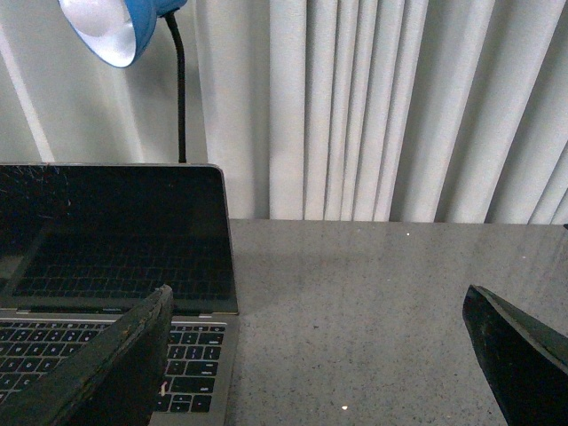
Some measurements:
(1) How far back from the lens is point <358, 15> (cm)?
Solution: 44.8 centimeters.
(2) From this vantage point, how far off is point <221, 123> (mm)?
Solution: 534 millimeters.
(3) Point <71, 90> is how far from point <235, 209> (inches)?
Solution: 12.4 inches.
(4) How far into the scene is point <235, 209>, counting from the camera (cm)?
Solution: 62.5 centimeters.
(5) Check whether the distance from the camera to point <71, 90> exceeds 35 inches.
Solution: Nope.
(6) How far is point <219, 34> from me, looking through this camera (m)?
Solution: 0.468 meters.
